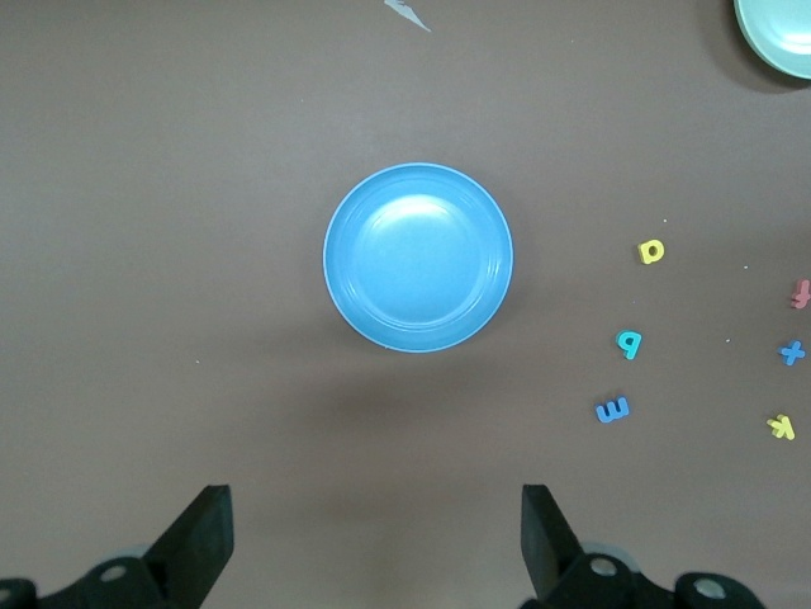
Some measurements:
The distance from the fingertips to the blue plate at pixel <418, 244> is 0.386 m.
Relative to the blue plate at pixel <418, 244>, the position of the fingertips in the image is lower.
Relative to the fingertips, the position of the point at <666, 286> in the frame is higher.
